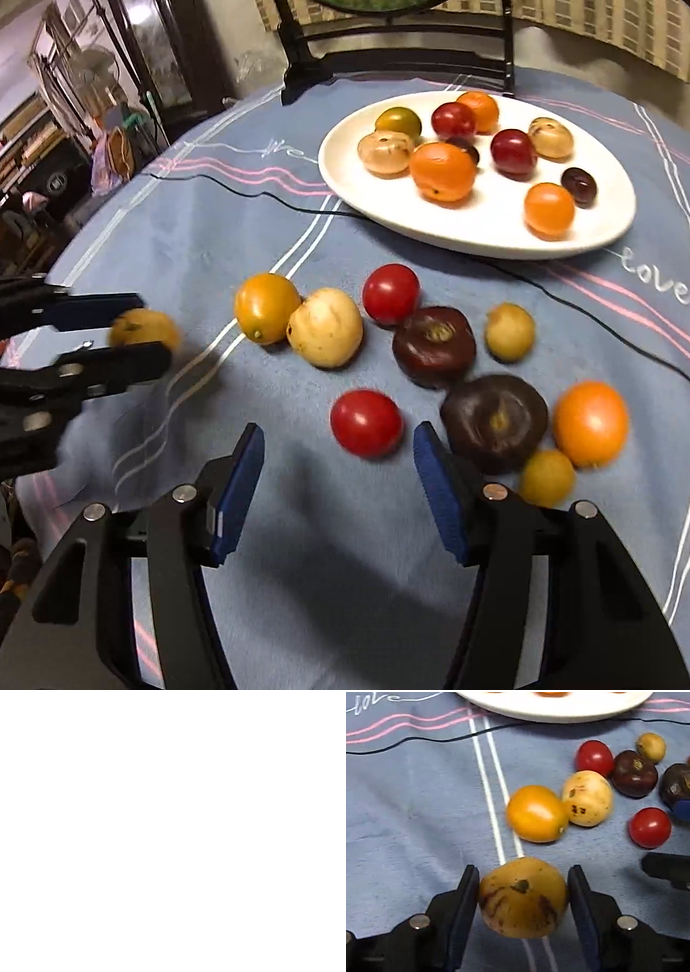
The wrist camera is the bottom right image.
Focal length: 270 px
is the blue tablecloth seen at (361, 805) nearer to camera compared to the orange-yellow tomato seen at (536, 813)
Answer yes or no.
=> No.
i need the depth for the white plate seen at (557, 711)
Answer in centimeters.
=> 20 cm.
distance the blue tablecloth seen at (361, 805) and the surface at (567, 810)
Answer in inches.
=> 6 in.
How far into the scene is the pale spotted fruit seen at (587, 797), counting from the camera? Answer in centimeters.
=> 17 cm.
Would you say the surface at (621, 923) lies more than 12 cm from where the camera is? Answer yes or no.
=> No.
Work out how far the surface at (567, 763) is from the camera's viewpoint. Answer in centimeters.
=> 22 cm.
